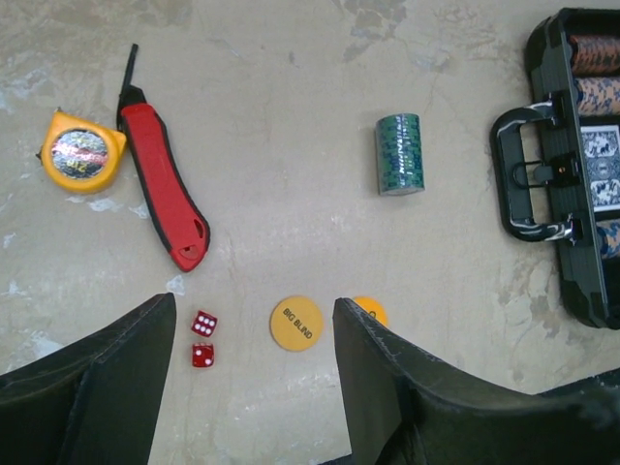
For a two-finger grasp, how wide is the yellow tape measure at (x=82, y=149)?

5.7 centimetres

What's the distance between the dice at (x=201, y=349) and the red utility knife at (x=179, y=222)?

10.5 centimetres

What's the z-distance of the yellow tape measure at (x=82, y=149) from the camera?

32.3 centimetres

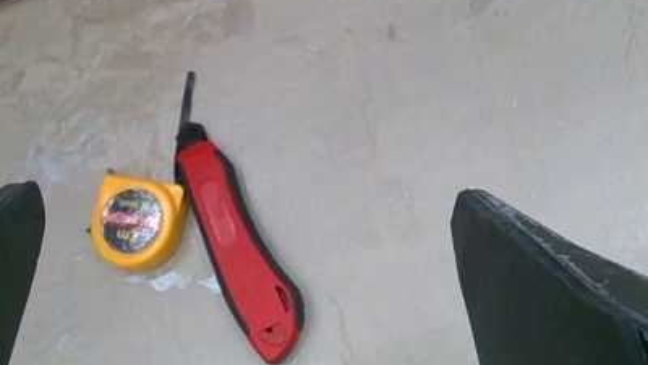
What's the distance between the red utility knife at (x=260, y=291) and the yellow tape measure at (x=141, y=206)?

9.3 centimetres

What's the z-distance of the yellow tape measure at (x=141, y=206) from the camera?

43.8 centimetres

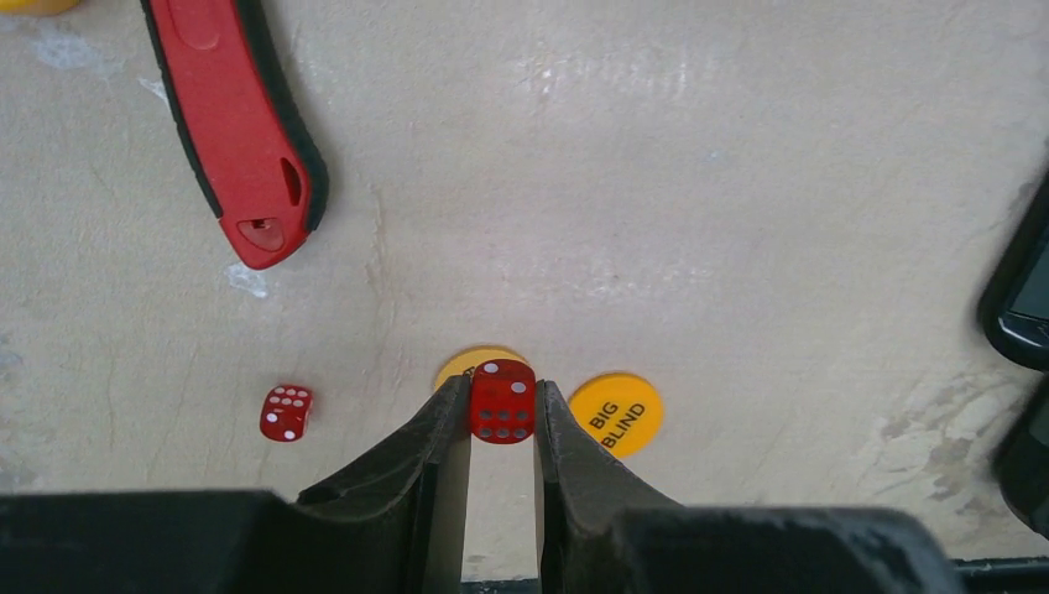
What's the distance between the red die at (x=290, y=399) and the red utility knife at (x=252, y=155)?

10.3 centimetres

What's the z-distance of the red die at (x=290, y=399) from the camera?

22.4 centimetres

